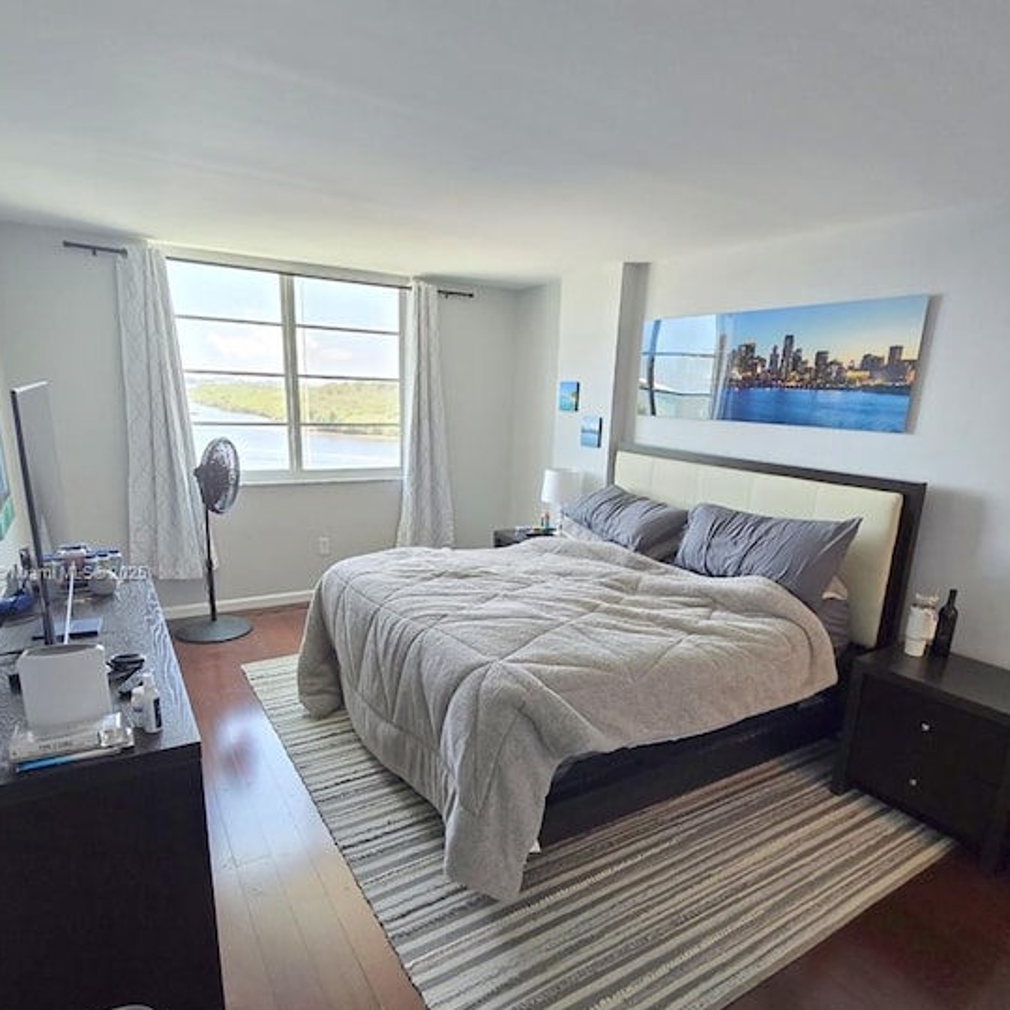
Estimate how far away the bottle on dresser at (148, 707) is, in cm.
141.0
